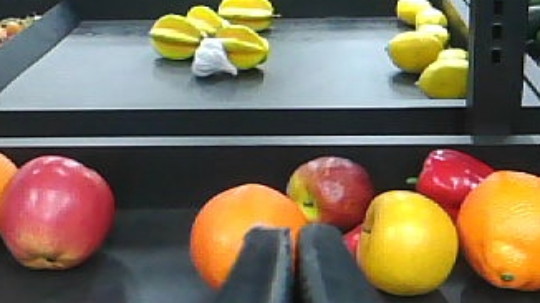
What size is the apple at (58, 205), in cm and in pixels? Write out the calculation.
True span ≈ 9.5 cm
Edge pixels: (28, 267), (80, 163)
Span in the image = √((80 − 28)² + (267 − 163)²) = 116 px
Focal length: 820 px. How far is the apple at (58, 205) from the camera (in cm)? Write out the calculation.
Distance = focal length × true span / span in the image = 820 × 9.5 / 116 = 67.2 cm
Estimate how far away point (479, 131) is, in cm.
82.3
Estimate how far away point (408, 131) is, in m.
0.897
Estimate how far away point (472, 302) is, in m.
0.648
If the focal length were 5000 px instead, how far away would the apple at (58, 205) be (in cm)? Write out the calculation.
Distance = focal length × true span / span in the image = 5000 × 9.5 / 116 = 409.5 cm
